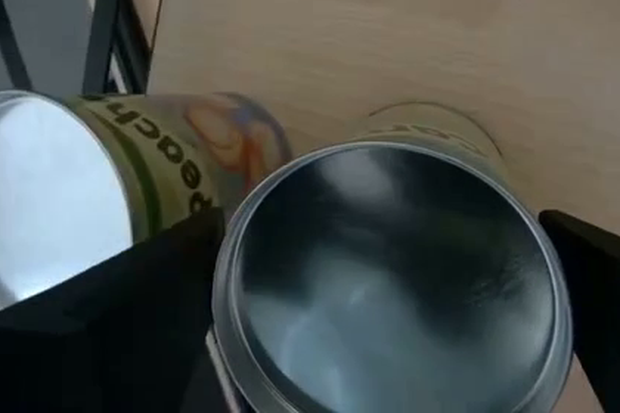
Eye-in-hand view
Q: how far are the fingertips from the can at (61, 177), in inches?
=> approx 3.0 in
